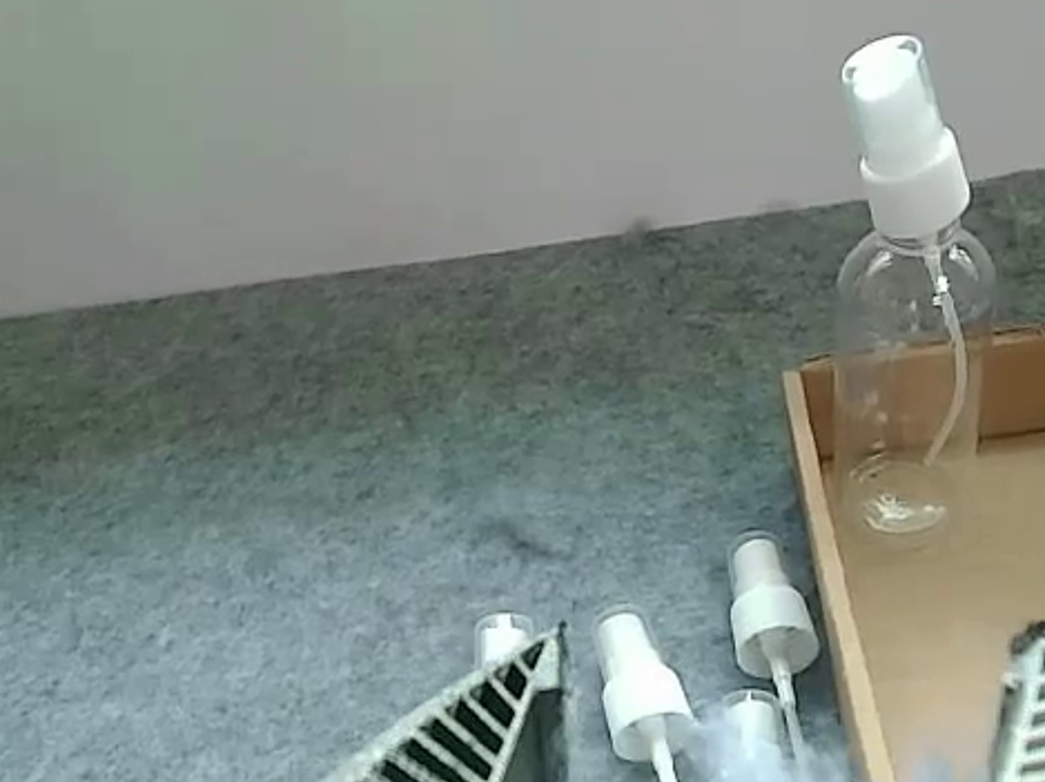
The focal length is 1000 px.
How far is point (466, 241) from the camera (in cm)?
47.1
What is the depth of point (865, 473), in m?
0.309
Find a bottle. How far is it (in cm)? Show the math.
Pixel: (919, 279)
Edges: (839, 289), (993, 293)
Apparent size = √((993 − 839)² + (293 − 289)²) = 154 px
True size ≈ 3.8 cm
Distance = focal length × true size ÷ apparent size = 1000 × 3.8 ÷ 154 = 24.7 cm
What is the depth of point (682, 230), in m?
0.457
